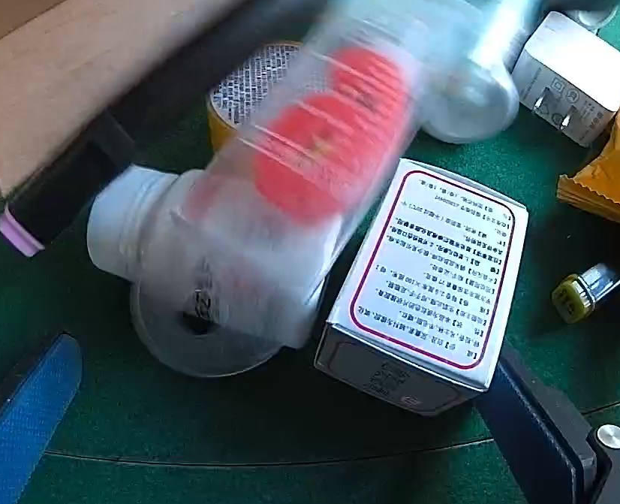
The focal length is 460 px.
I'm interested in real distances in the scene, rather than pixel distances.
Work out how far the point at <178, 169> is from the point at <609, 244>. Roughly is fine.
152 mm

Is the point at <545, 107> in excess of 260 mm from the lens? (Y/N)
N

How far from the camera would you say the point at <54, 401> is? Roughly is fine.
93 mm

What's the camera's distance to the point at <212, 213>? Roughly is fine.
90 mm

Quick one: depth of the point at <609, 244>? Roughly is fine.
141 mm

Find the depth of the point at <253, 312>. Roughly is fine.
91 mm

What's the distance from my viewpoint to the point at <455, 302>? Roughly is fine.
95 mm

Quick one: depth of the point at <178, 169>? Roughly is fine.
144 mm

